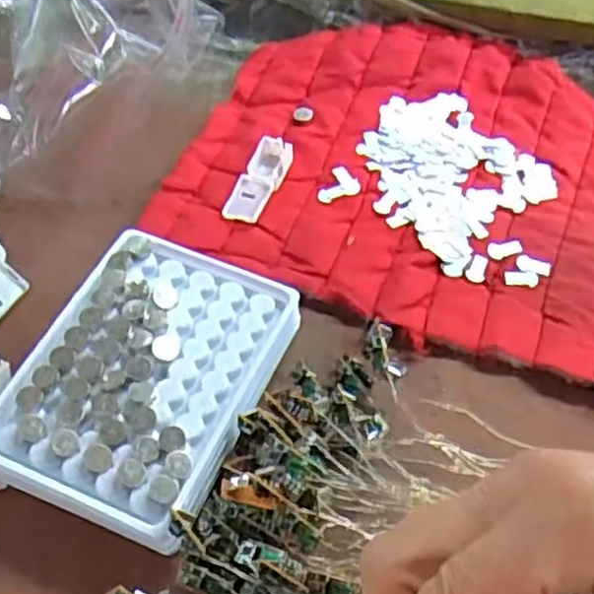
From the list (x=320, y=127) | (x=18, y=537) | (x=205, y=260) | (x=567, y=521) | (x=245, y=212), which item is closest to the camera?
(x=567, y=521)

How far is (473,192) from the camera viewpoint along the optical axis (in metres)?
0.415

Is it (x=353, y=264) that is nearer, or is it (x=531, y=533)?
(x=531, y=533)

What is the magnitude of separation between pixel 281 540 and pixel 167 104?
298 mm

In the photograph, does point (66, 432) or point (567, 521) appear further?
point (66, 432)

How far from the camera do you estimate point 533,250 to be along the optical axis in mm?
396

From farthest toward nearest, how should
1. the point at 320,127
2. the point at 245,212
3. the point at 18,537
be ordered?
the point at 320,127 > the point at 245,212 > the point at 18,537

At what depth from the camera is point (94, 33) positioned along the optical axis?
387 mm

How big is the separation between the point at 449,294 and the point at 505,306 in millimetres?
29

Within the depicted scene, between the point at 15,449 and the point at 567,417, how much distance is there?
24.9 centimetres

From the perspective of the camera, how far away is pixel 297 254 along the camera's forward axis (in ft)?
1.291

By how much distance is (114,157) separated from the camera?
0.443 m

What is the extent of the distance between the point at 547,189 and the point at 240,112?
182mm

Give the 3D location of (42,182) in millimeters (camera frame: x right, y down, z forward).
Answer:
(-140, -62, 424)

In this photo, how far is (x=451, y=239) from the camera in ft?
1.302

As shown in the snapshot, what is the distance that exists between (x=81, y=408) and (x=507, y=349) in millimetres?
199

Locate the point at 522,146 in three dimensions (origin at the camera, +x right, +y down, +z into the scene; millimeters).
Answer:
(131, -86, 440)

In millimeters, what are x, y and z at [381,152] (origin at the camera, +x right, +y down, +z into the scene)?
(49, -82, 436)

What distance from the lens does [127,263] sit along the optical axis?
0.361 meters

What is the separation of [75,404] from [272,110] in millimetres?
225

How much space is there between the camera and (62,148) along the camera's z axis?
0.434m

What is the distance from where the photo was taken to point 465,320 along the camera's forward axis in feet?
1.201
